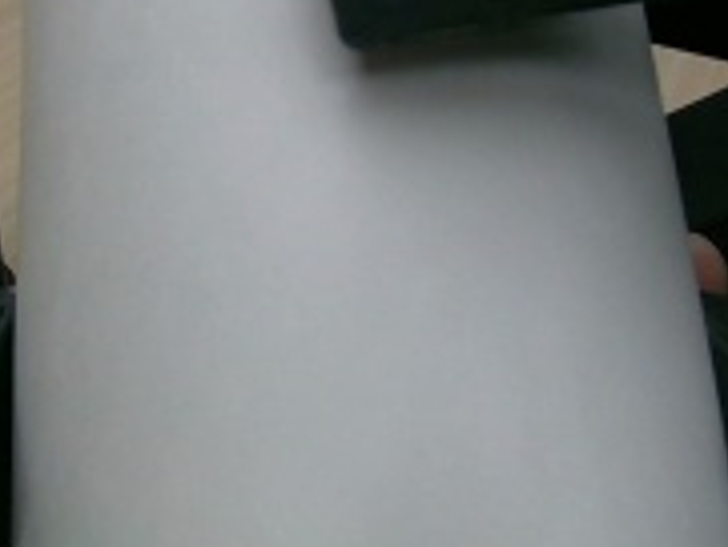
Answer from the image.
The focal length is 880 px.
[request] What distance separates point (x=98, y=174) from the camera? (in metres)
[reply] Point (x=98, y=174) sits about 0.068 metres away.
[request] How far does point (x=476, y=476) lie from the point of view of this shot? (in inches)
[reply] It's 2.3 inches away.
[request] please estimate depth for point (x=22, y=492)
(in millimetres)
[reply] I'd say 71 millimetres.
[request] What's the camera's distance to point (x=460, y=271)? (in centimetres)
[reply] 6.2 centimetres, roughly.
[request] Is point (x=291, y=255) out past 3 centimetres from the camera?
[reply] Yes
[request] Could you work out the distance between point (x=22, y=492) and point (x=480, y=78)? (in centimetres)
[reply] roughly 5.0 centimetres
